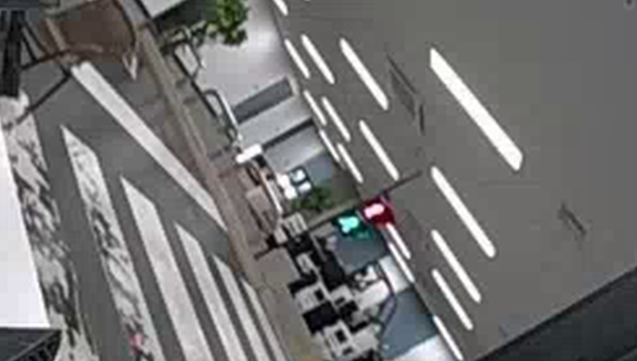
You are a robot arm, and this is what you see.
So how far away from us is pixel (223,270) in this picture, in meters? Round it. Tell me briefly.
Along the camera's viewing axis, pixel (223,270) is 5.70 m out.
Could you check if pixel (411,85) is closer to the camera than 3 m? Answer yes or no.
No.
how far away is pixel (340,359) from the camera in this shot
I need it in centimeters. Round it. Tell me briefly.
Pixel (340,359) lies at roughly 957 cm from the camera.
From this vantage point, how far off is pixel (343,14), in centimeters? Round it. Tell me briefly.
From the lens, pixel (343,14) is about 689 cm away.
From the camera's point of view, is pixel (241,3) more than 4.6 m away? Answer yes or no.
Yes.
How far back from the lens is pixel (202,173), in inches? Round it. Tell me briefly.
Pixel (202,173) lies at roughly 286 in from the camera.
